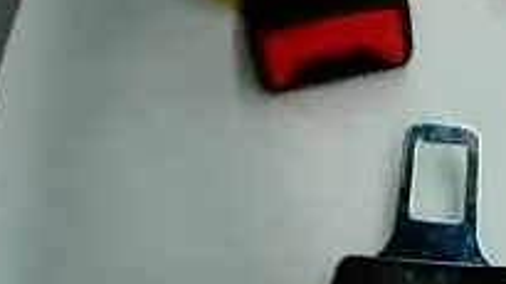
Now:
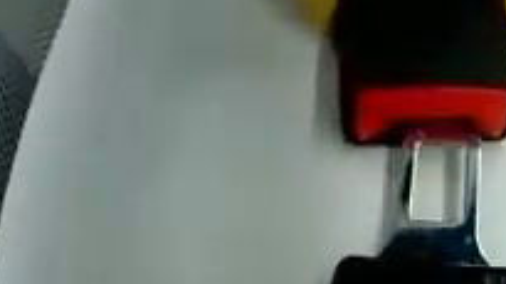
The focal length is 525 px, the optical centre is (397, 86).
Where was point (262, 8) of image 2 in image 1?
[182, 4]
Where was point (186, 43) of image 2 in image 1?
[117, 44]
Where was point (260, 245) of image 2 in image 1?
[195, 210]
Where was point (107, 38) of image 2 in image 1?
[47, 51]
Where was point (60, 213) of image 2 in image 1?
[19, 212]
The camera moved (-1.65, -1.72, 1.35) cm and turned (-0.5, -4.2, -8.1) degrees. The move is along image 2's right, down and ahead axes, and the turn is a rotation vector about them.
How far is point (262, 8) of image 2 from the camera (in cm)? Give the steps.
Match in image 1: (182, 4)
Lens distortion: too large to triangulate
Estimated depth ≈ 19.2 cm
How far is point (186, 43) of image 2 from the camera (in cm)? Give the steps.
Match in image 1: (117, 44)
Lens distortion: too large to triangulate
Estimated depth ≈ 18.2 cm
